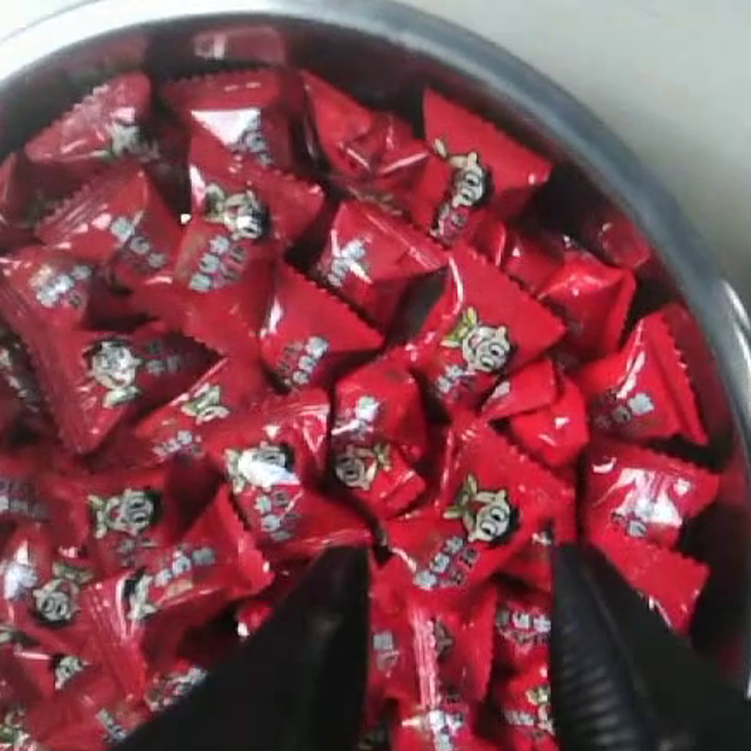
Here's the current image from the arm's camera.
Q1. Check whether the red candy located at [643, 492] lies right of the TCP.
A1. yes

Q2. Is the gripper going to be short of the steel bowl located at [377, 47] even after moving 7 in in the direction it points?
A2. no

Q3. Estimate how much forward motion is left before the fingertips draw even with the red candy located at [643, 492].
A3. 2.4 in

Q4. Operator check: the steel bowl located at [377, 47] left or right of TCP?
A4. left

